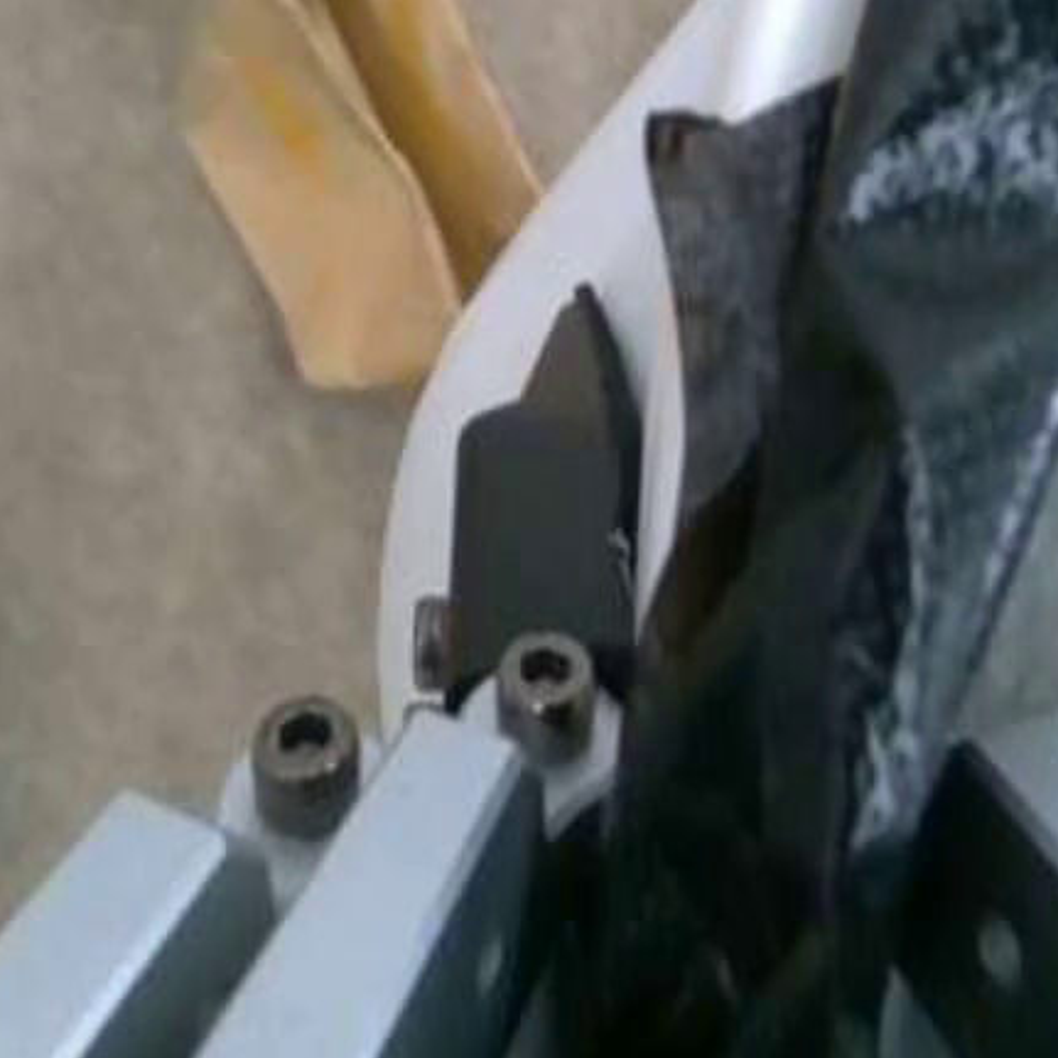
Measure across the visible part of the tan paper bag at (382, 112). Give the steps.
Physical size ≈ 12.5 cm
Opposite edges: (216, 194), (481, 64)
Size in the image = sqrt((481 - 216)^2 + (194 - 64)^2) = 295 px
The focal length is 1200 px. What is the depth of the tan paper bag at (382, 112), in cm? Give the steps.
Distance from the camera = focal length * physical size / size in the image = 1200 * 12.5 / 295 = 50.8 cm
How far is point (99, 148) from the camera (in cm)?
51.4
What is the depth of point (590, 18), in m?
0.660
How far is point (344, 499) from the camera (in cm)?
54.4
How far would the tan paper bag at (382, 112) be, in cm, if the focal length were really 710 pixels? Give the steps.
Distance from the camera = focal length * physical size / size in the image = 710 * 12.5 / 295 = 30.1 cm
